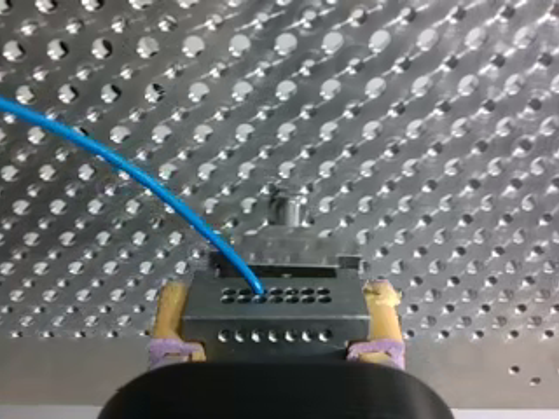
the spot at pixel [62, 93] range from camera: 24.4 cm
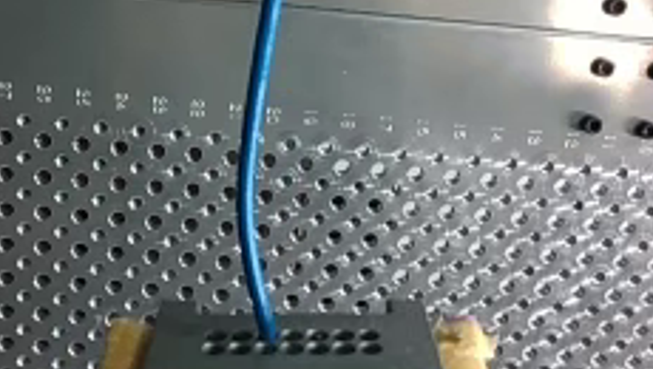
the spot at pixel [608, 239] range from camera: 48.1 cm
